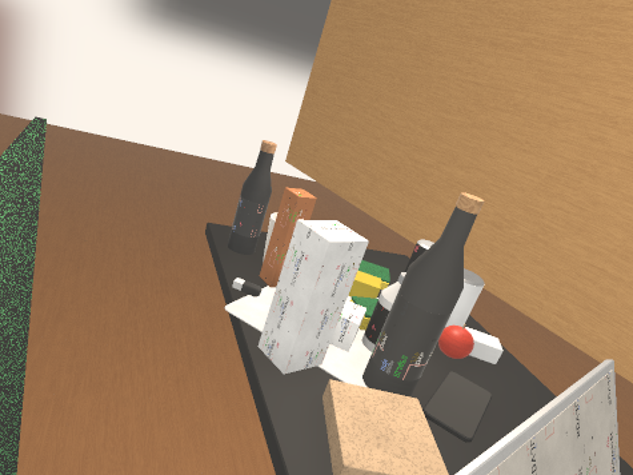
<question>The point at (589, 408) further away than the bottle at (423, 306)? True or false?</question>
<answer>False</answer>
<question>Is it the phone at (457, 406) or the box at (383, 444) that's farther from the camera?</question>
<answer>I'd go with the phone.</answer>
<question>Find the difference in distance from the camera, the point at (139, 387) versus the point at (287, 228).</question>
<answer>About 89.5 centimetres further away.</answer>
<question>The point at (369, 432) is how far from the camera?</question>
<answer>Looks like 55.9 centimetres.</answer>
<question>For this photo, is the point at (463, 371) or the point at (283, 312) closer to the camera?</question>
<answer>It looks like the point at (283, 312) is nearer.</answer>
